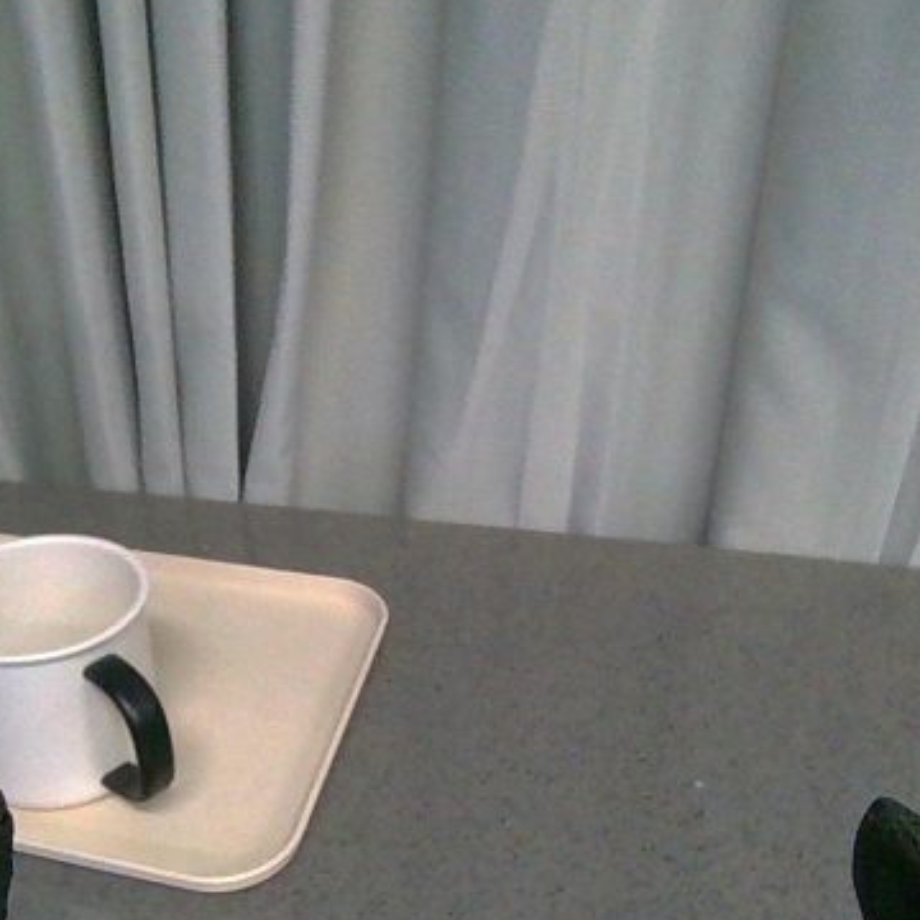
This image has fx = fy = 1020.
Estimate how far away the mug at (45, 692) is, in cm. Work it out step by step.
Actual span ≈ 12.2 cm
Endpoints: (23, 541), (62, 806)
Span in pixels = √((62 - 23)² + (806 - 541)²) = 268 px
Depth = focal length × actual span / span in pixels = 1020 × 12.2 / 268 = 46.4 cm
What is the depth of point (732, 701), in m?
0.508
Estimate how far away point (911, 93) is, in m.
0.465
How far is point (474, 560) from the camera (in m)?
0.633
